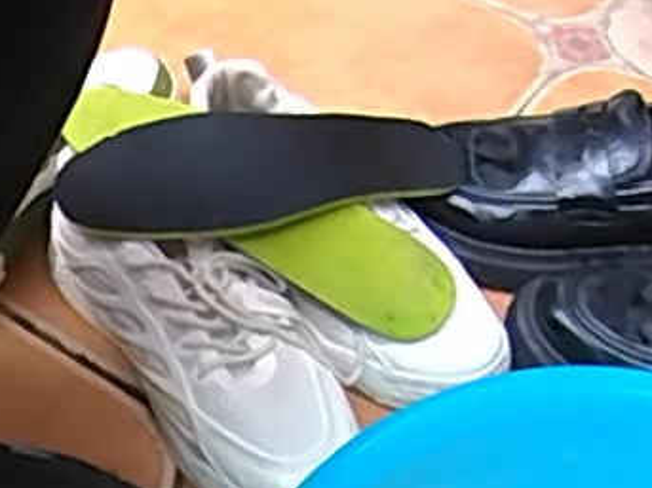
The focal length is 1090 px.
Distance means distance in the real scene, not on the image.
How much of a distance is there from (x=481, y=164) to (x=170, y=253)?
0.790 ft

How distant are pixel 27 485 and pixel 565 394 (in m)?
0.27

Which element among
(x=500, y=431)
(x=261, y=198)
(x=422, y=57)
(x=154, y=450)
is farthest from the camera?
(x=422, y=57)

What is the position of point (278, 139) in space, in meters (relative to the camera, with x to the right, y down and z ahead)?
(-0.031, -0.069, 0.716)

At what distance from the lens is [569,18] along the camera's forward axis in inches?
40.19

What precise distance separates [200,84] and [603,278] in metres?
0.29

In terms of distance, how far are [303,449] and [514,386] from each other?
0.13 metres

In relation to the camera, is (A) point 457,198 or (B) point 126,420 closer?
(B) point 126,420

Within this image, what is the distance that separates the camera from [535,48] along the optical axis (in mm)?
994

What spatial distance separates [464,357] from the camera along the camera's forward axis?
0.65m

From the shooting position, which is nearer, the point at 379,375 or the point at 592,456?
the point at 592,456

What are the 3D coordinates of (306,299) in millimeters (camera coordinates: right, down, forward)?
(-11, 33, 666)

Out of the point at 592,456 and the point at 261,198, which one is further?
the point at 261,198

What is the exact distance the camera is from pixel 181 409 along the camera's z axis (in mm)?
600

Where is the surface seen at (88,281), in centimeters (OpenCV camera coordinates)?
(-13.7, 2.2, 63.6)

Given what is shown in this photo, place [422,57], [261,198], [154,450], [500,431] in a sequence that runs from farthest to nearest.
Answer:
[422,57], [261,198], [154,450], [500,431]

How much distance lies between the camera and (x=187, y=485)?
2.042ft

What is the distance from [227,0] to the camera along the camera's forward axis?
3.348 ft

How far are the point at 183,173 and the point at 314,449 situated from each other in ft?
0.65

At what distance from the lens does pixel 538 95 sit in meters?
0.99

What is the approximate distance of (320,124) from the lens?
723 millimetres

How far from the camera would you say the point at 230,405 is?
0.60 meters

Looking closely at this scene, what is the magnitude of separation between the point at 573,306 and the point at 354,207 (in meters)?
0.15
